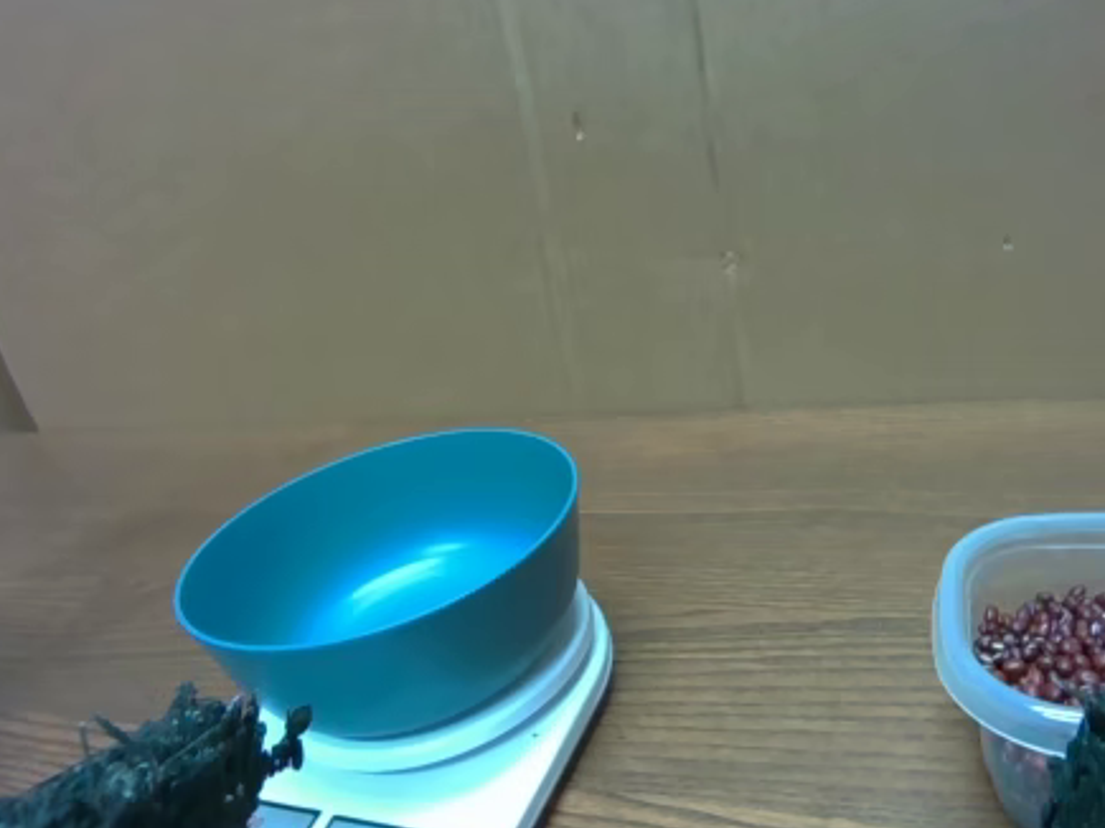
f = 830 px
Query: Hooking the bowl seen at (377, 595) and towing it leftward across the picture would take it which way, away from the centre or toward the centre?
Result: Away from the centre.
Query: Which vertical edge of the frame is not the closest one to the bowl seen at (377, 595), left or right?
Result: Right.
